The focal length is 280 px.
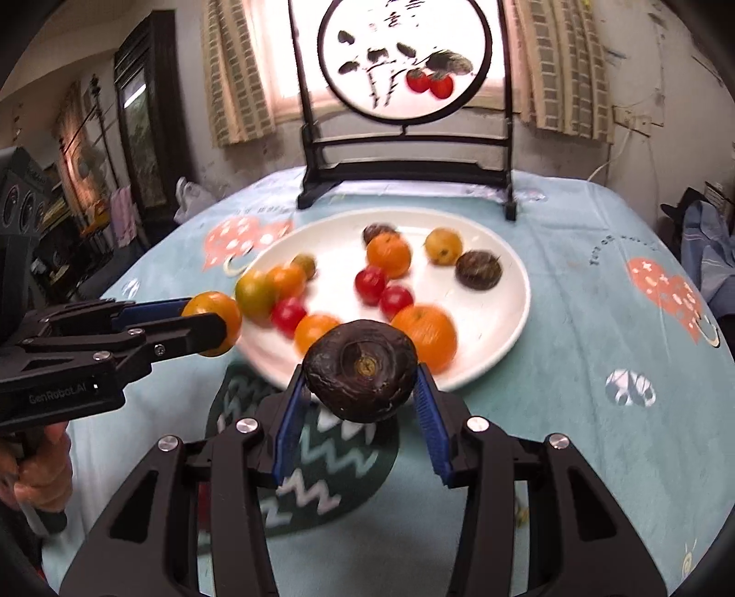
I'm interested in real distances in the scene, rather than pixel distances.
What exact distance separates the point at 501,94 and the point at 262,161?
108.7cm

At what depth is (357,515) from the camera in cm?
12.2

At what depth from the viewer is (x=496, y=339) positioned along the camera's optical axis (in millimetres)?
178

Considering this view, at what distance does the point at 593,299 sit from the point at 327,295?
0.259 m

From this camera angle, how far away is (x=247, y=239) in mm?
385

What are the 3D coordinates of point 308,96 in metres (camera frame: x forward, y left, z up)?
(0.397, 0.099, 0.359)

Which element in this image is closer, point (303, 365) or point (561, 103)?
point (303, 365)

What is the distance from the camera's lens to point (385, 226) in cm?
30.3

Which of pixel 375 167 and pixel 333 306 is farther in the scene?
pixel 375 167

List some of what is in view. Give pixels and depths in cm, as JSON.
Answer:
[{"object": "dark wrinkled passion fruit", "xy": [361, 371], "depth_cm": 10.7}]

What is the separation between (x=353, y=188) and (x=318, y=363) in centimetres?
45.7

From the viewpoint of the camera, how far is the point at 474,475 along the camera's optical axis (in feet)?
0.208

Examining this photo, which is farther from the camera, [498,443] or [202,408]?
[202,408]

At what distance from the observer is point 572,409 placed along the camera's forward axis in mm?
140

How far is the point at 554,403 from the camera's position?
14.8 centimetres

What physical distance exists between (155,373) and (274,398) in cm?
20.9

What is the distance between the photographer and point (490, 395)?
0.167m

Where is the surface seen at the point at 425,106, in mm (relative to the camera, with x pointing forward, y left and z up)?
(354, -95, 297)
